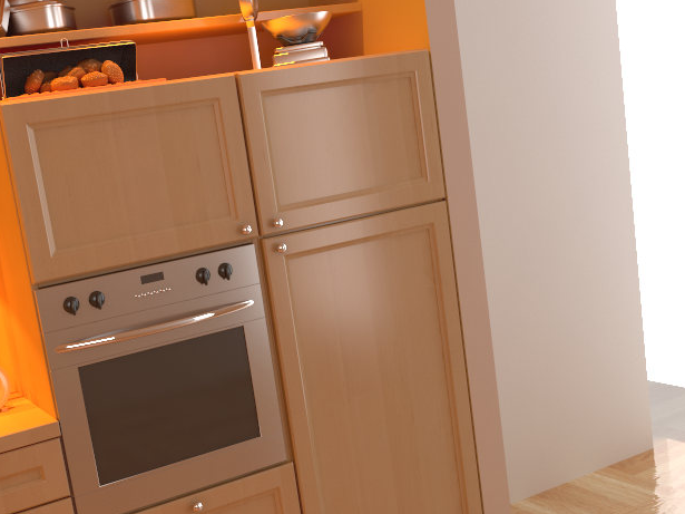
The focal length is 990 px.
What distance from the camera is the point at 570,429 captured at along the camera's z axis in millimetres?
3968

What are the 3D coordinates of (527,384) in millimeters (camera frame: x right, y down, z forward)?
(704, 487, 3836)

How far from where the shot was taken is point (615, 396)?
409 centimetres

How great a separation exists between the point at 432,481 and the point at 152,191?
1193 mm

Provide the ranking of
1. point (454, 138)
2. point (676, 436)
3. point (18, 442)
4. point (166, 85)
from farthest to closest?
point (676, 436), point (454, 138), point (166, 85), point (18, 442)

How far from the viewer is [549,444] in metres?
3.91

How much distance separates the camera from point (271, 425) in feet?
8.41

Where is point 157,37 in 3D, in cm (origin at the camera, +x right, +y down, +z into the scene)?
(-53, -62, 280)

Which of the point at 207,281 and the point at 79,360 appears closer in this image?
the point at 79,360

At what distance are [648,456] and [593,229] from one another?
0.98 metres

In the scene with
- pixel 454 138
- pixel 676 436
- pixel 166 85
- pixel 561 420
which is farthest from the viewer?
pixel 676 436

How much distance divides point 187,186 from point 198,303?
291 mm

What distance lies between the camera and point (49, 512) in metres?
2.25

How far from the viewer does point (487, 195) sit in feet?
12.1

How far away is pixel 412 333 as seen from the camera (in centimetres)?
280

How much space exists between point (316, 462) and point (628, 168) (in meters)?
2.05

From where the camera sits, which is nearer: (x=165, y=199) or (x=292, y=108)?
(x=165, y=199)

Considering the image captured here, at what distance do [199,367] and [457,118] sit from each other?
1020mm

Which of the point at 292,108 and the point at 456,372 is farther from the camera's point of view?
the point at 456,372

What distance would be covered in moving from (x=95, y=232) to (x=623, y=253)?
245cm

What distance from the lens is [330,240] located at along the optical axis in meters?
2.63

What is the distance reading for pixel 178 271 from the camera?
2404mm

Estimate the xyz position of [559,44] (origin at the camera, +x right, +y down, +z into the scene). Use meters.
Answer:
(0.81, -0.79, 3.82)
